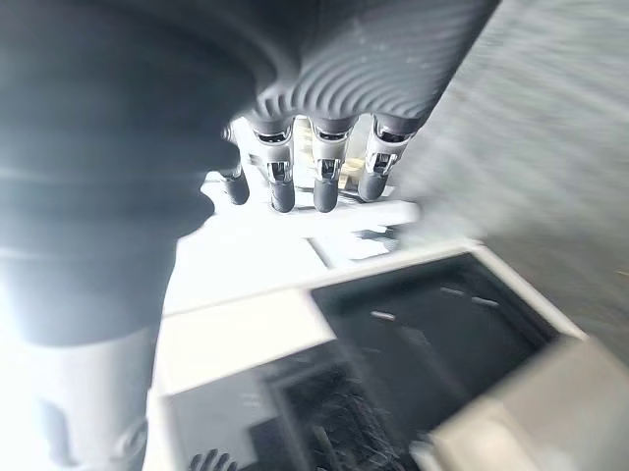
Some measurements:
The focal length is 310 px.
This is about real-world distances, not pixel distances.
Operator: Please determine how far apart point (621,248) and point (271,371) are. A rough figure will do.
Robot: Straight line: 634 mm.
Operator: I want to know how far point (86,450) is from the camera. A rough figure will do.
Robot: That's 75 mm.
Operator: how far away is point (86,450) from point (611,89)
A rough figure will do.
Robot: Around 785 mm, point to point.
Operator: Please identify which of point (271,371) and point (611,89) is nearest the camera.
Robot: Point (271,371).
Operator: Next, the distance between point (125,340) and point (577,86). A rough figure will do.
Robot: My estimate is 781 mm.
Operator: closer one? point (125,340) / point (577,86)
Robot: Point (125,340), I think.
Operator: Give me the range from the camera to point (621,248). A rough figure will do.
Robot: I'd estimate 533 mm.
